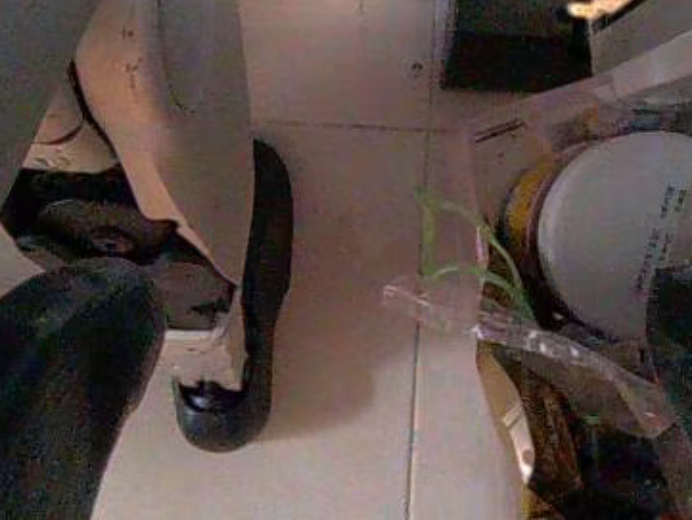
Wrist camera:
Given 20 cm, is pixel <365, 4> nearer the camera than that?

Nope

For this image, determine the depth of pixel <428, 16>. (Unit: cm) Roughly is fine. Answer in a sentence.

The estimated depth of pixel <428, 16> from the camera is 53 cm.

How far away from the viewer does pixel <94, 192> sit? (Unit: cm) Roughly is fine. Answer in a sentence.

From the lens, pixel <94, 192> is about 24 cm away.

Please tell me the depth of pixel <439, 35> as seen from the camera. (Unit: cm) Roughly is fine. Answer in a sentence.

The camera is separated from pixel <439, 35> by 53 cm.

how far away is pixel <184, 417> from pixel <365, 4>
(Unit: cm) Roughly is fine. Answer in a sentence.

The distance from pixel <365, 4> to pixel <184, 417> is 31 cm.

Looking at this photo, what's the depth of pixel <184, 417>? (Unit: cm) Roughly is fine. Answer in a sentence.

By my estimate, pixel <184, 417> is 53 cm from the camera.

